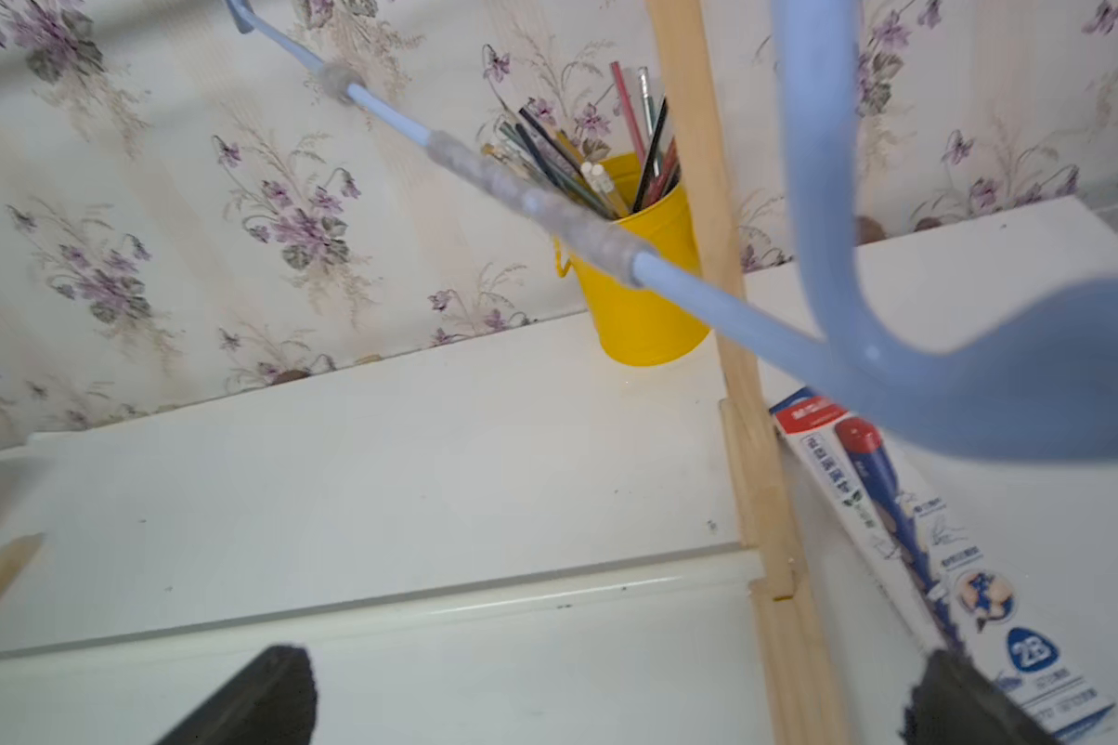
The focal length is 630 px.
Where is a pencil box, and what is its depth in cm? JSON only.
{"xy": [953, 594], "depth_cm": 27.4}
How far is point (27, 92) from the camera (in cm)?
47.8
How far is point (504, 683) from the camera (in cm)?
31.4
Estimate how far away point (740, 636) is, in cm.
29.9
